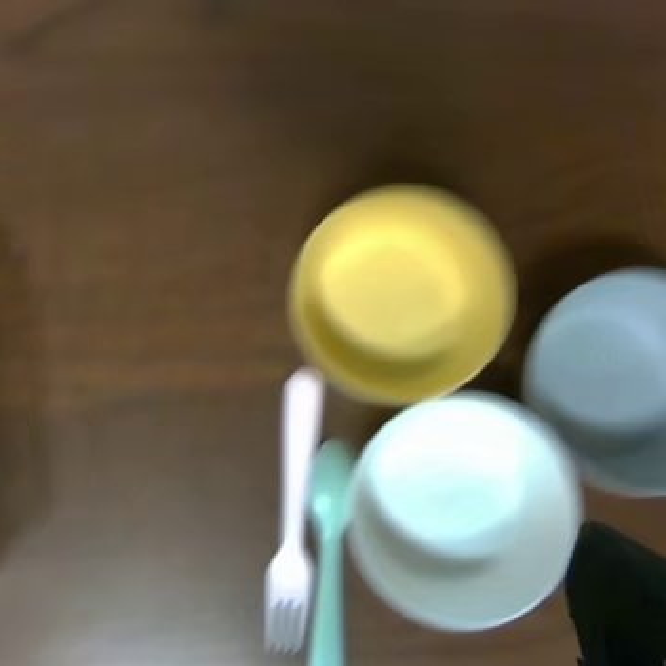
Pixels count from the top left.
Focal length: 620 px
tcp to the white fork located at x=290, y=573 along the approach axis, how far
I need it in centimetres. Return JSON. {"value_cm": 20}
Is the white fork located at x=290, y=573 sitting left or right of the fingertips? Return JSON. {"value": "right"}
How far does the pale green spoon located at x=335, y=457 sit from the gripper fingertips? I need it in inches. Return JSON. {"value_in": 11}
